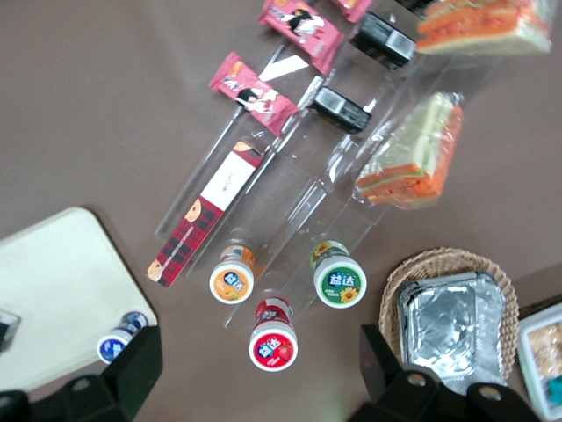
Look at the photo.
Taken left-right from the claw, the sandwich seen at x=484, y=23 is located 7.7 inches right.
The camera depth at the red-lidded cup seen at x=273, y=345 is 14.8 inches.
In end-effector coordinates, the vertical delta from the gripper's pointing axis to the red-lidded cup seen at x=273, y=345 is 4.9 inches down.
Relative to where the jaws point in the wrist view, the sandwich seen at x=484, y=23 is 8.2 inches up.
The sandwich seen at x=484, y=23 has a depth from the camera of 12.3 inches.
